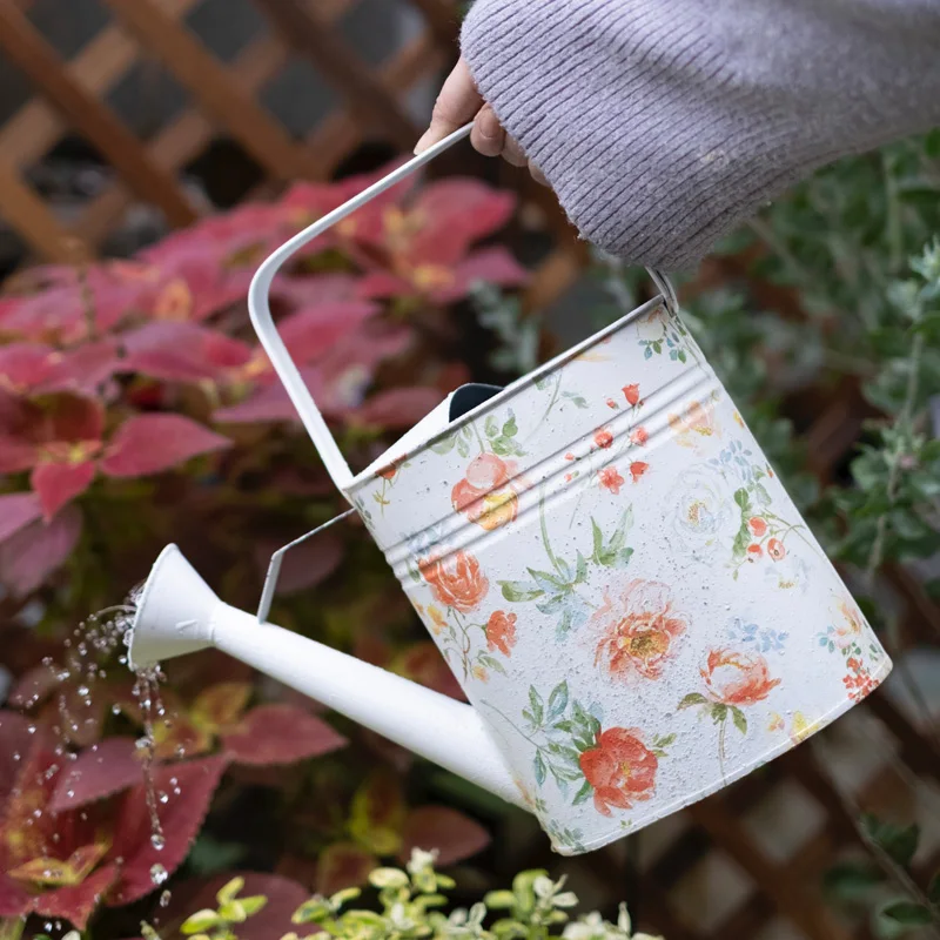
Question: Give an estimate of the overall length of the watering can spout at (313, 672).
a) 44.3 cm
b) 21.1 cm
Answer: b) 21.1 cm

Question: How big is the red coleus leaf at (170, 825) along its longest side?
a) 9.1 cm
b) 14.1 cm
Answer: a) 9.1 cm

